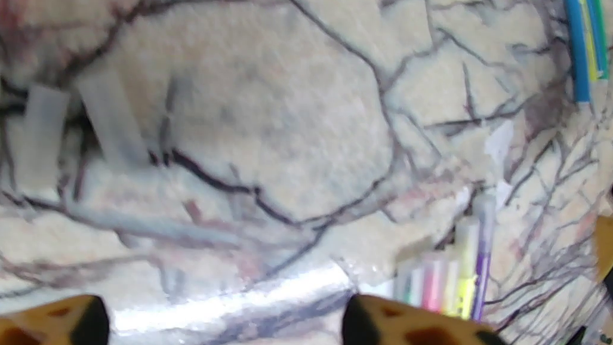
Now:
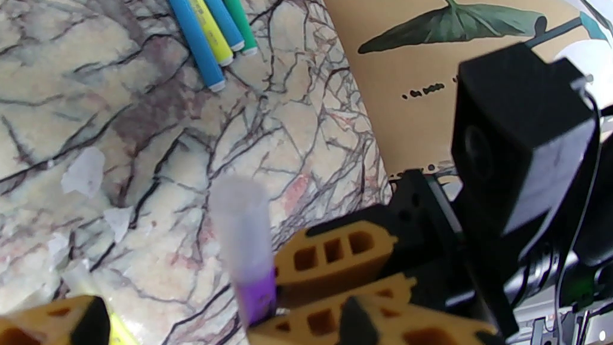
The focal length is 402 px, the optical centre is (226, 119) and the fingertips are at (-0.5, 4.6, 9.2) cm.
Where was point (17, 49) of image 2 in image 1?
[480, 6]
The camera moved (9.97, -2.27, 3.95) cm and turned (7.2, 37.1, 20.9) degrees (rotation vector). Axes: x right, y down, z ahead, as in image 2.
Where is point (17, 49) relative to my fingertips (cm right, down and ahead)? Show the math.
Same point in image 1: (480, 6)
Lens distortion: too large to triangulate
Depth by eye ≈ 20.7 cm
Right of the camera ≈ -12.2 cm
Down from the camera ≈ -4.0 cm
Offset = (right, down, depth) - fingertips = (-12.2, -4.0, 20.7) - (-0.5, 4.6, 9.2) = (-11.7, -8.6, 11.5) cm
Would closing now pinch that exact spot? no
